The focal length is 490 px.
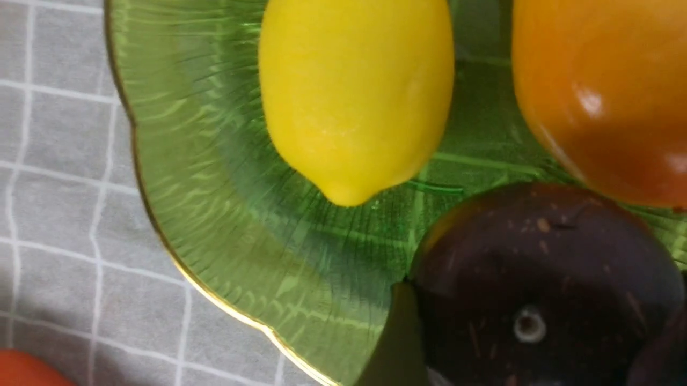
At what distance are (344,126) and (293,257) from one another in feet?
0.281

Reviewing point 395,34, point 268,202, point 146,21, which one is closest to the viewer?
point 395,34

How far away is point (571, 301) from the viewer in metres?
0.093

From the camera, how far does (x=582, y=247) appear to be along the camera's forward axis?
9.7 cm

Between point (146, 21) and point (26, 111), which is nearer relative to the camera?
point (146, 21)

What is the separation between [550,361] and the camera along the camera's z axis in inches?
3.59

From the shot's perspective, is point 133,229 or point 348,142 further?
point 133,229

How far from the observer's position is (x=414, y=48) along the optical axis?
0.428 feet

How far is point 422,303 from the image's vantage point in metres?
0.104

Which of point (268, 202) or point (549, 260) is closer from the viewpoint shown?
point (549, 260)

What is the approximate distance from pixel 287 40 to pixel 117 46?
0.075 meters

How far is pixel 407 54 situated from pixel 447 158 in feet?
0.242

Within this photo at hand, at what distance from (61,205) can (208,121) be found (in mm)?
95

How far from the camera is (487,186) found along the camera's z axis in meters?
0.194

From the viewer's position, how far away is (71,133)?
23.4 centimetres

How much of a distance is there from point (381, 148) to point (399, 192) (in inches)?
2.50

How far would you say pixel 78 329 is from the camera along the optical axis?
0.243 metres

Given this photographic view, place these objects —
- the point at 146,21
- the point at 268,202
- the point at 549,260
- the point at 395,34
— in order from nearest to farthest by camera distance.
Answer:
the point at 549,260, the point at 395,34, the point at 146,21, the point at 268,202

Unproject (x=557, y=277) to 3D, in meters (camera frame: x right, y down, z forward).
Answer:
(0.040, 0.015, 0.095)

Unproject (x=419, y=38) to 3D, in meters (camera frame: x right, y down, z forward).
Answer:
(0.018, -0.044, 0.130)

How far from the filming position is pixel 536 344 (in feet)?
0.303

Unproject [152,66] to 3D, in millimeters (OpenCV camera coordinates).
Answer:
(-75, -51, 182)

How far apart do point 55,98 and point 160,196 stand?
95 millimetres
